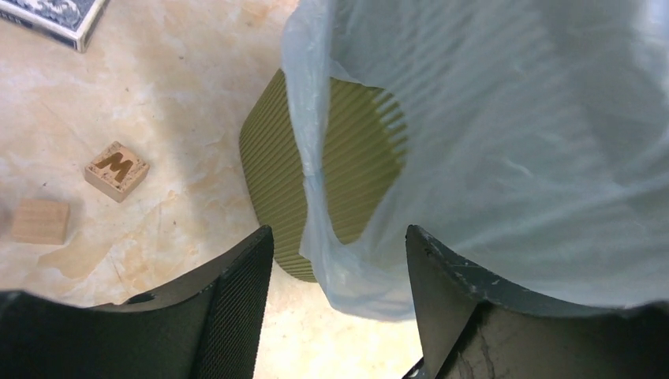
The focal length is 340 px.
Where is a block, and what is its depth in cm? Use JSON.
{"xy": [117, 170], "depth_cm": 24.6}
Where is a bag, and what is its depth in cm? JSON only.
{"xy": [525, 80], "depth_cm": 12.3}
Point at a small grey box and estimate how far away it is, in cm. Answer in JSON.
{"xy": [63, 20], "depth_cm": 26.3}
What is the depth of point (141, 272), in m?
0.263
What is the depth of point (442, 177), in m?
0.150
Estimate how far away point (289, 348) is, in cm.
31.3
